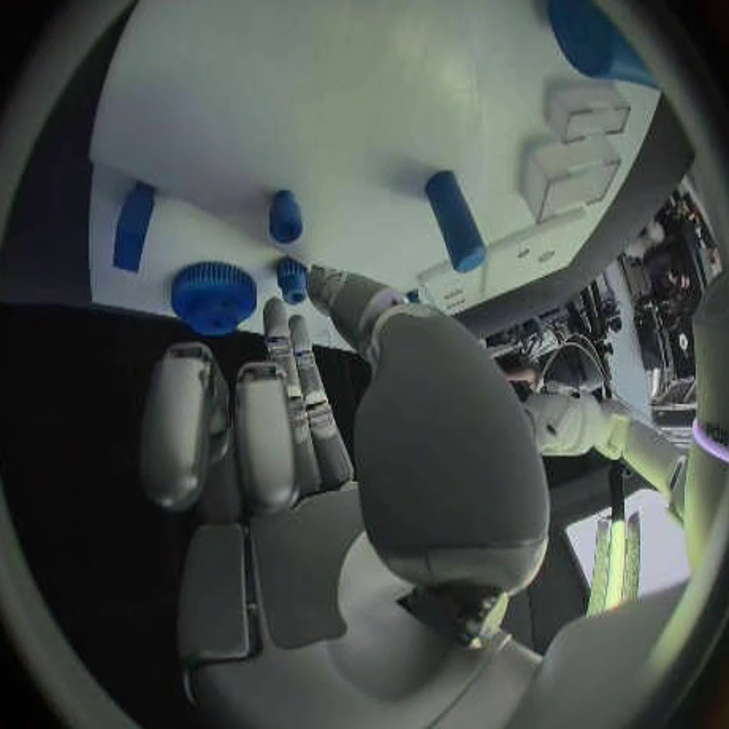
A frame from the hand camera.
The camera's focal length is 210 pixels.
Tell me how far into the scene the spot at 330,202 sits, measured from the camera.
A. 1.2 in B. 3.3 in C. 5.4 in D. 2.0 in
B

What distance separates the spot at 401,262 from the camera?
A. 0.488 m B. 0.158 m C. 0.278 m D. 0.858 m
B

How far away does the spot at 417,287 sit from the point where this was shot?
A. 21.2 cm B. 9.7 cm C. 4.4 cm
A

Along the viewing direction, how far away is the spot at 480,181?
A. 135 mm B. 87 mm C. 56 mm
B

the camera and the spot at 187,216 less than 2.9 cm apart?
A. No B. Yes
A

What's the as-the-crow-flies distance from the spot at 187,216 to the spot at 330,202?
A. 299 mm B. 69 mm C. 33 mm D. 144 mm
B

